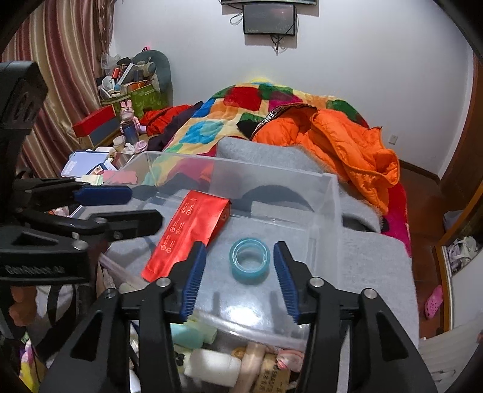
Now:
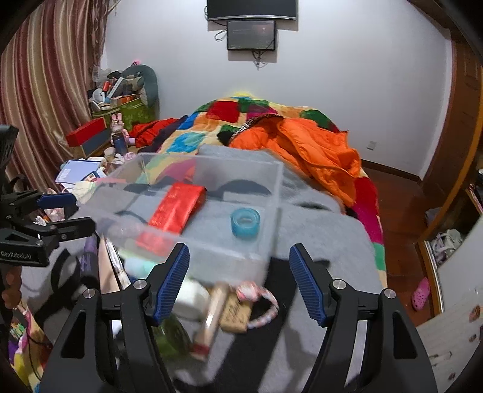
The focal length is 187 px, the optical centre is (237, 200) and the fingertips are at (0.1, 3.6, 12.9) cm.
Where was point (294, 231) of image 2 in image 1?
[342, 264]
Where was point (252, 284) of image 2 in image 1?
[298, 355]
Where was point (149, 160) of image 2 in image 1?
[159, 155]
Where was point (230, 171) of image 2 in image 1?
[259, 174]
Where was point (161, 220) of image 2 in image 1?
[172, 246]
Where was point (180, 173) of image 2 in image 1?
[196, 171]
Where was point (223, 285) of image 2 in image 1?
[258, 348]
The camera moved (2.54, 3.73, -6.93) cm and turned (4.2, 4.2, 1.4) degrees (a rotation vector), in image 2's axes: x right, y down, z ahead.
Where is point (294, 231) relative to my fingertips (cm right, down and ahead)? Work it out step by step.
In image 1: (342, 264)
Lens distortion: too large to triangulate
Estimated depth ≈ 24.3 cm
Right of the camera ≈ 7.7 cm
Down from the camera ≈ 4.2 cm
From the fingertips = (right, down, depth) − fingertips = (7.7, 4.2, 24.3) − (0.1, 3.6, 12.9) = (7.6, 0.6, 11.4) cm
Between the fingers? no
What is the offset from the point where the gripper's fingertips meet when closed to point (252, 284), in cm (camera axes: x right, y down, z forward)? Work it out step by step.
In image 1: (298, 355)
Lens distortion: too large to triangulate
Estimated depth ≈ 15.3 cm
Right of the camera ≈ 1.3 cm
Down from the camera ≈ 7.4 cm
From the fingertips = (right, down, depth) − fingertips = (1.3, 7.4, 15.3) − (0.1, 3.6, 12.9) = (1.2, 3.8, 2.4) cm
Between the fingers? no
